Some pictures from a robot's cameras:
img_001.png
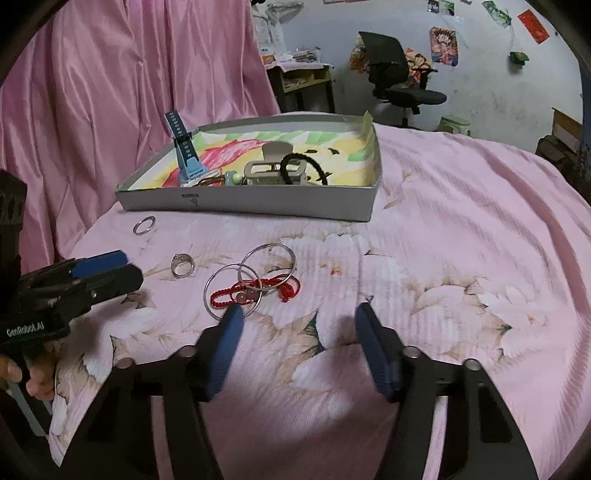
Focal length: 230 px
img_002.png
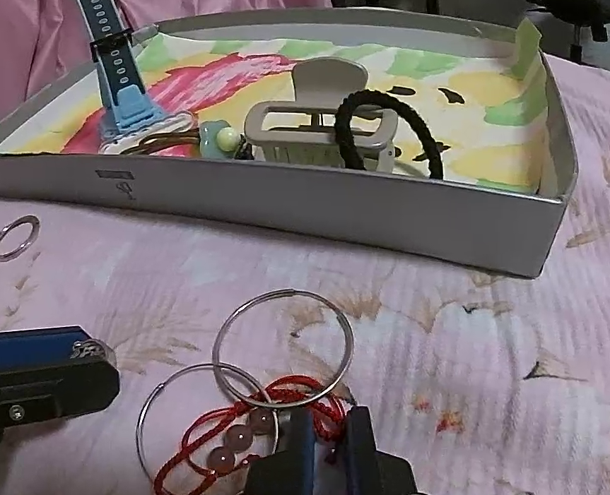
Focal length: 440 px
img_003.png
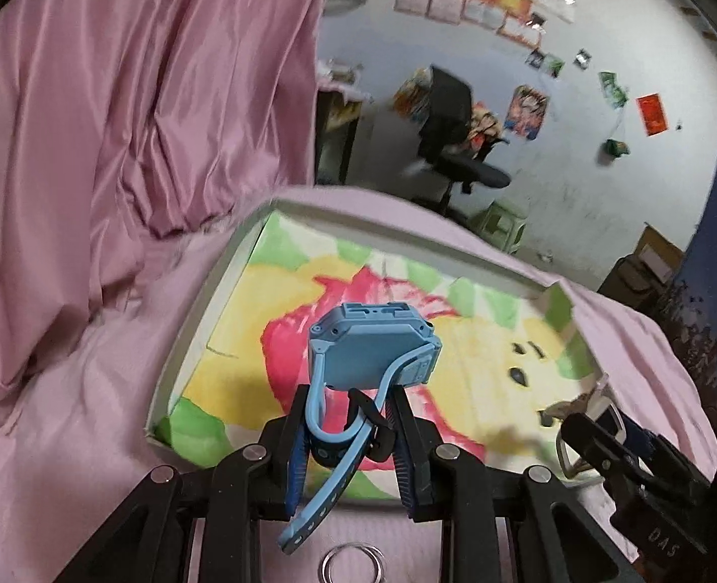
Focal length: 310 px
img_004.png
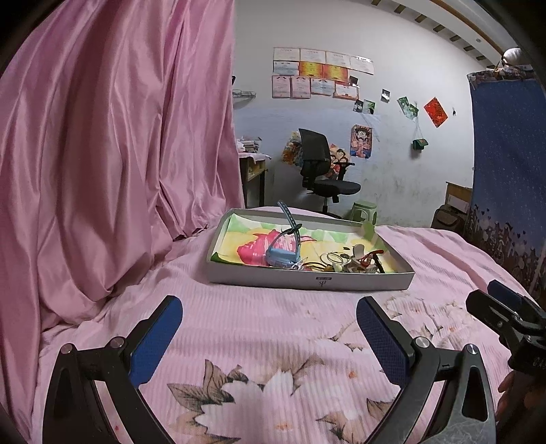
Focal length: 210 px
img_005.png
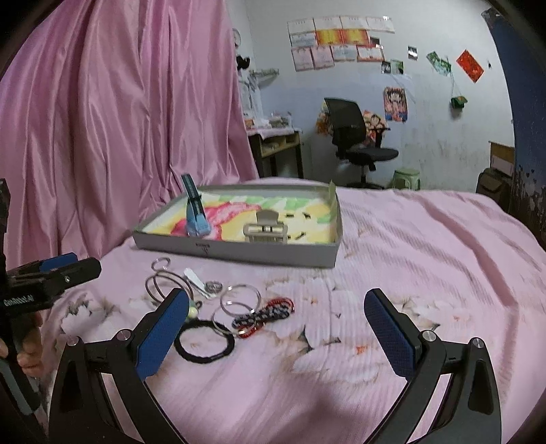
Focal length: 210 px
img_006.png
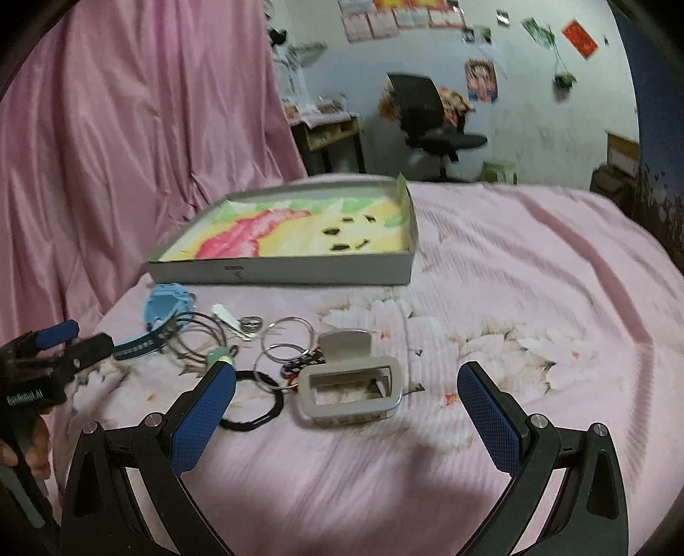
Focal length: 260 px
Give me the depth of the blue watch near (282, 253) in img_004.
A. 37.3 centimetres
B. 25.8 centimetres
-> A
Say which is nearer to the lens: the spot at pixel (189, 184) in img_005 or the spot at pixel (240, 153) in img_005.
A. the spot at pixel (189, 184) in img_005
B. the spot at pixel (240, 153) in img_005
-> A
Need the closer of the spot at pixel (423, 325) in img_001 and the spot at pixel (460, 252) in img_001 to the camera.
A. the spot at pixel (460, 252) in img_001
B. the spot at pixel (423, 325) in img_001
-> B
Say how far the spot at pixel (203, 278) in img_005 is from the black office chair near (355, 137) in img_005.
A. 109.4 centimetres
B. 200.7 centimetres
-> B
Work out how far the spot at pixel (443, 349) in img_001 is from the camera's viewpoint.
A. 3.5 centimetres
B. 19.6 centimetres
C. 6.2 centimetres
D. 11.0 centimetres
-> D
